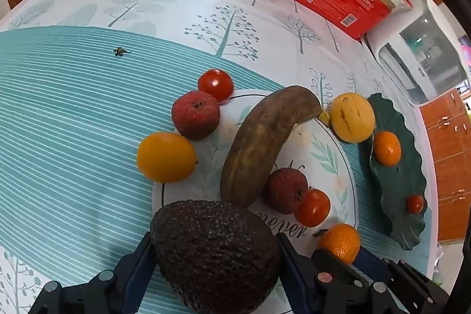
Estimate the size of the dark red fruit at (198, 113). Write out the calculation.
Actual size ≈ 3.2 cm
Edge pixels: (176, 128), (217, 101)
Size in pixels = sqrt((217 - 176)^2 + (128 - 101)^2) = 49 px
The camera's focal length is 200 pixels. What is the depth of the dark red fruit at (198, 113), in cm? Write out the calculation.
Distance = focal length * actual size / size in pixels = 200 * 3.2 / 49 = 13.1 cm
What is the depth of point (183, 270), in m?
0.08
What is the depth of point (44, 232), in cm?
10.4
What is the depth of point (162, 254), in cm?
8.7
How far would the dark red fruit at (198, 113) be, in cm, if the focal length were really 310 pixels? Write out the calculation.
Distance = focal length * actual size / size in pixels = 310 * 3.2 / 49 = 20.2 cm
